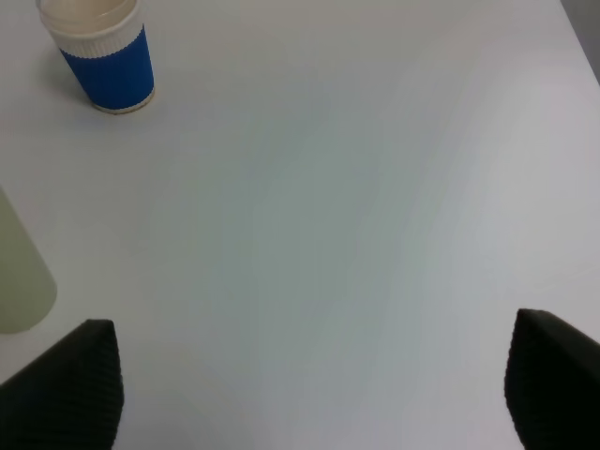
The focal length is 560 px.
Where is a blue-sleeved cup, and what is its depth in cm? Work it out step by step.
Pixel: (98, 35)
Edges: (65, 59), (146, 44)
Apparent size = sqrt((146 - 65)^2 + (59 - 44)^2) = 82 px
Actual size ≈ 6.2 cm
Distance = focal length * actual size / apparent size = 560 * 6.2 / 82 = 42.3 cm
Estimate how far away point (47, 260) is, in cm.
40.5
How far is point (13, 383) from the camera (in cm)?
8.9
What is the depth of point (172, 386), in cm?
34.7
